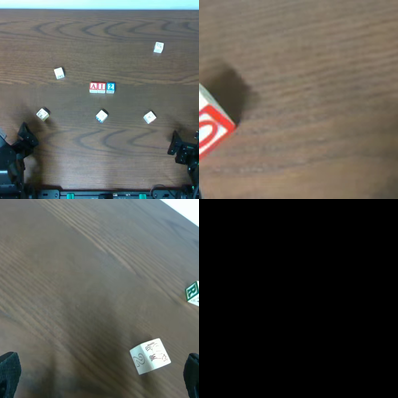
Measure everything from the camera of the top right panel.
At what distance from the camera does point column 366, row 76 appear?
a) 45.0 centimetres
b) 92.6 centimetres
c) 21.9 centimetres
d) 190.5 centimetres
c
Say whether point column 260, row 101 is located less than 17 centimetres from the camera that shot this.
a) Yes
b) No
b
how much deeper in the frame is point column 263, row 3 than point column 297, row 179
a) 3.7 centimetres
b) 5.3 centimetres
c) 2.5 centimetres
b
